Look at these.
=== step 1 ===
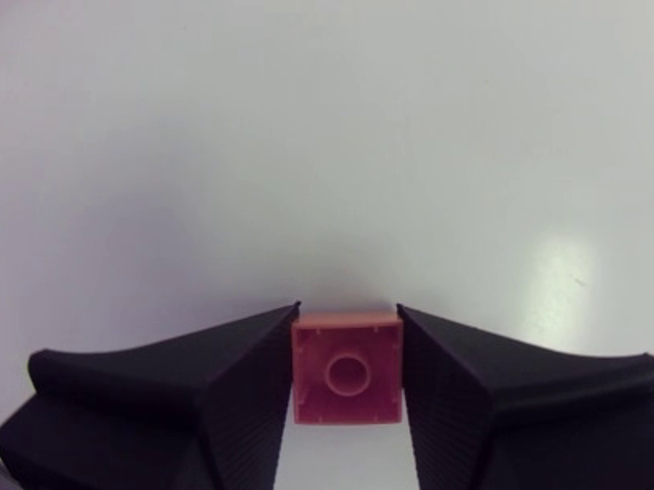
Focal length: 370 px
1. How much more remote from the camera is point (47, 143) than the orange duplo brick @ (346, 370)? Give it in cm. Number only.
4.0
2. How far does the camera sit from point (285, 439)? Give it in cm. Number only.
12.0
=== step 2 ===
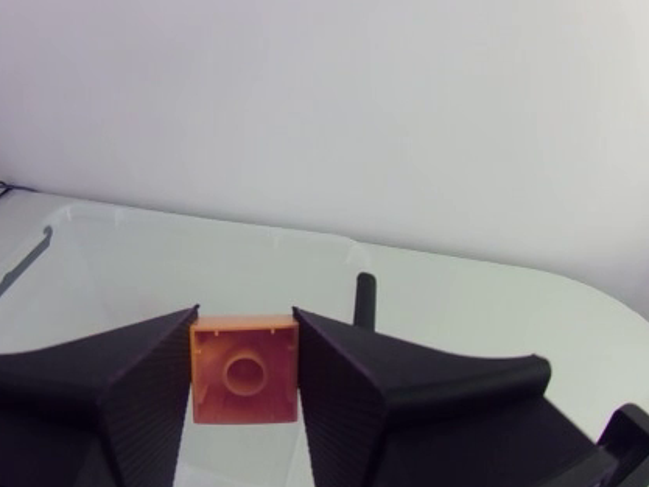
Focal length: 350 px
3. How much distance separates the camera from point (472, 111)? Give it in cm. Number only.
40.3
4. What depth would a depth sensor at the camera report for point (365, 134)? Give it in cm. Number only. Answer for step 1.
12.3
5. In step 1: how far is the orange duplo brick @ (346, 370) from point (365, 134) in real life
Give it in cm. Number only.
7.9
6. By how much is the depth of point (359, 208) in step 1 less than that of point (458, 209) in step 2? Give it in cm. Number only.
37.4
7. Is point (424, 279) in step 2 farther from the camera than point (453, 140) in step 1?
yes
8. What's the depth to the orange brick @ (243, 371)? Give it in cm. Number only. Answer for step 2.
9.8
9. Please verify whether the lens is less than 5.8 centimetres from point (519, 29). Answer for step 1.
no
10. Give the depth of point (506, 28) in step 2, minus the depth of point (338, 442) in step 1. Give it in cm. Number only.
21.0
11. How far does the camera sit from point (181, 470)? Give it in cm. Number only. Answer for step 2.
25.4
